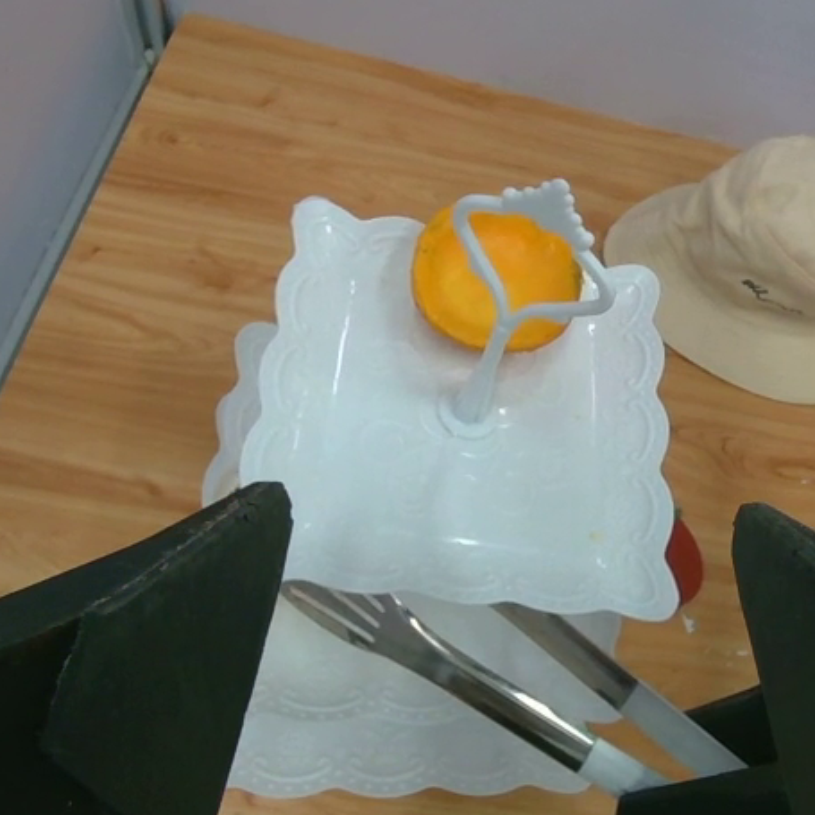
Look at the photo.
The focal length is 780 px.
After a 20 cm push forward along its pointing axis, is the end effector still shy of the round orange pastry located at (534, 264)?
No
